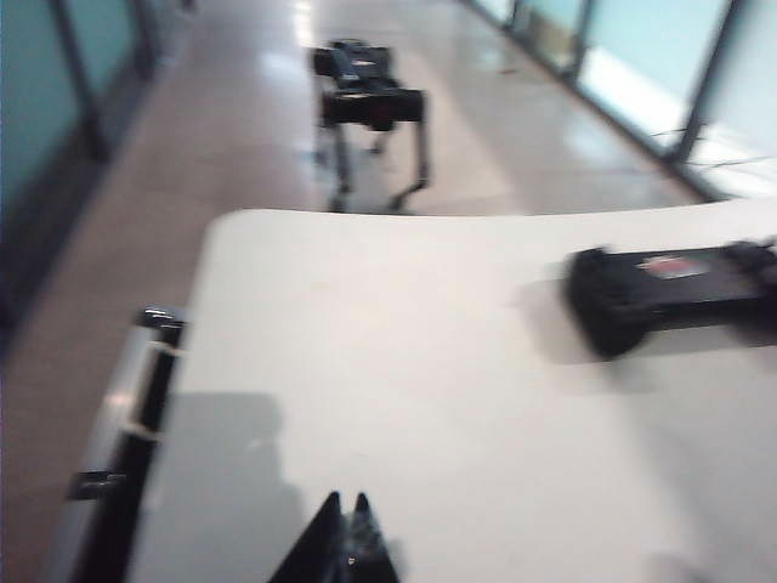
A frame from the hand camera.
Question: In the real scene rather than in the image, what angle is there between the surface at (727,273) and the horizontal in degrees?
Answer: 2

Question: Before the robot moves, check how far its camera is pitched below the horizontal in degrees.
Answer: 39

